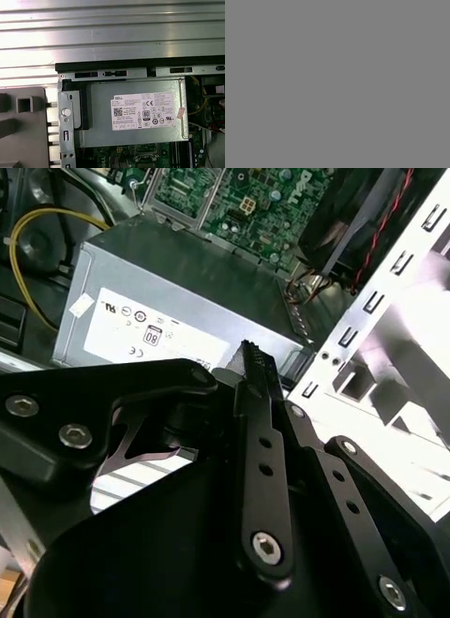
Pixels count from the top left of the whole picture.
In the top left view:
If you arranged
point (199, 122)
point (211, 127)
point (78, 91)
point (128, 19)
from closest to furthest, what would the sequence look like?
point (78, 91) → point (211, 127) → point (199, 122) → point (128, 19)

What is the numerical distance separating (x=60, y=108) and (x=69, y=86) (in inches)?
1.06

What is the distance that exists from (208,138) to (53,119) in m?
0.32

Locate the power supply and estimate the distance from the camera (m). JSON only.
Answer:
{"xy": [135, 117], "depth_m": 0.223}

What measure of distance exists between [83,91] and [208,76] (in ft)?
0.50

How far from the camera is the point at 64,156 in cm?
20.2

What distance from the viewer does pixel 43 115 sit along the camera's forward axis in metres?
0.37

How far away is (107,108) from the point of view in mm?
221

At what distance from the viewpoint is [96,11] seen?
394 millimetres

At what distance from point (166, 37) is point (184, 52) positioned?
1.95 inches

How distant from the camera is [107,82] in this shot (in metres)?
0.22

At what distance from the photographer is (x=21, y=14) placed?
386mm

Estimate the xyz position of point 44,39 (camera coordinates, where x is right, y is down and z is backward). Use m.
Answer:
(-0.142, -0.092, -0.385)

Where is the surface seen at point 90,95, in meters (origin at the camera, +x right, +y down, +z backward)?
(-0.026, 0.014, -0.221)

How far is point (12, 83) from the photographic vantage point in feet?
1.23

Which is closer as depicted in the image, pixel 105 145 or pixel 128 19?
pixel 105 145

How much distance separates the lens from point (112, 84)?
22.3 cm

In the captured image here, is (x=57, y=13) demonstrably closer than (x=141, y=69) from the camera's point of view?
No
